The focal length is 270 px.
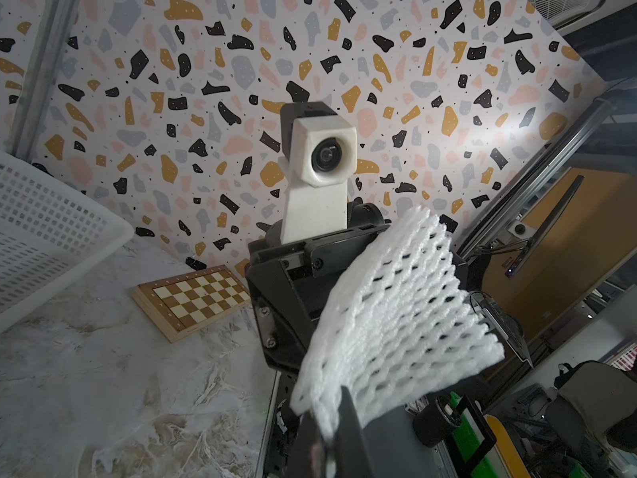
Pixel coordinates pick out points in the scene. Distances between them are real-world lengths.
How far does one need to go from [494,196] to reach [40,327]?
3.079 feet

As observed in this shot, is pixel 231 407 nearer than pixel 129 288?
Yes

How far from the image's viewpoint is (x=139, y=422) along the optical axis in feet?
1.246

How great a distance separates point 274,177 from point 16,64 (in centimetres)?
52.2

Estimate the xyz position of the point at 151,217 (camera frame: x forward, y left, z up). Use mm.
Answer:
(718, 425, 50)

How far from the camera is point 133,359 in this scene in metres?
0.441

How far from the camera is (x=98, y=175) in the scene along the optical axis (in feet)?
2.254

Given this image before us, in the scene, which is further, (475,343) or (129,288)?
(129,288)

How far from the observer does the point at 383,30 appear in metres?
0.608

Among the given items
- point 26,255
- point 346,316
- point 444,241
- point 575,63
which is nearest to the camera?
point 346,316

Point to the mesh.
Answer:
(394, 314)

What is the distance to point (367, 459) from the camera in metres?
0.061

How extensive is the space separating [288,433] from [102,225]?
48.4 centimetres

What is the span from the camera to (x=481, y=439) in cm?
88.2

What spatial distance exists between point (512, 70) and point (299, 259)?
2.451 ft

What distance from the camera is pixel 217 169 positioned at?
0.687 metres

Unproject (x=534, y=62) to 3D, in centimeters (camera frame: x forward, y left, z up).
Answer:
(60.9, -50.6, 38.5)

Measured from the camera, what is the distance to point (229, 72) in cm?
62.8
